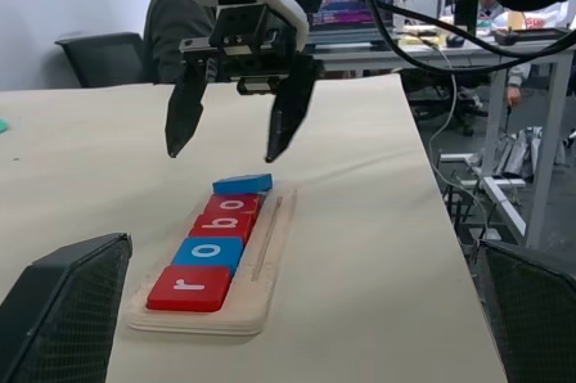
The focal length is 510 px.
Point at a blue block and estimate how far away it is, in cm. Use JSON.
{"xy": [198, 251], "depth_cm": 24.2}
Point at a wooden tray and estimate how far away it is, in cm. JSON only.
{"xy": [242, 316], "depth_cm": 19.9}
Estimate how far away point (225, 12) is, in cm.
31.0
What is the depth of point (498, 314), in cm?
9.2
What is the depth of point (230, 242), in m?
0.25
